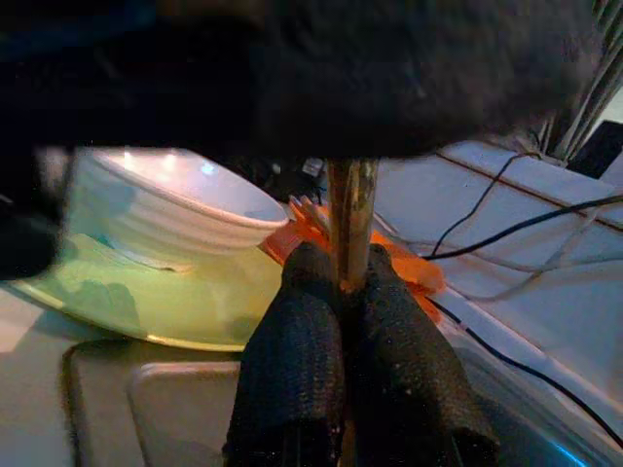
From the camera, how far is the surface at (322,295)?
(A) 15 centimeters
(B) 7 centimeters
=> (B)
What's the as-the-crow-flies distance from the surface at (139,263) to the metal handle @ (351,215)?
(A) 22 centimeters
(B) 11 centimeters
=> (A)
When you look at this photo, can you tell me which of the two, the surface at (495,177) or the metal handle @ (351,215), is positioned farther away from the camera that took it?
(A) the metal handle @ (351,215)
(B) the surface at (495,177)
=> (B)
Can you tell how far the surface at (601,168) is from the camera?
(A) 50 centimeters
(B) 77 centimeters
=> (A)
Guess how far the surface at (326,341) is from the lens.
(A) 13 centimeters
(B) 6 centimeters
=> (B)
How much distance separates the camera from the surface at (139,263)?
(A) 108 centimeters
(B) 12 centimeters
(C) 25 centimeters
(D) 52 centimeters
=> (C)
In terms of distance to the camera, which is greater: the surface at (114,427) or the surface at (488,303)?
(A) the surface at (488,303)
(B) the surface at (114,427)
=> (A)
How long would a straight line from the surface at (326,341) to the surface at (322,295) be? Round it.
=> 1 centimeter
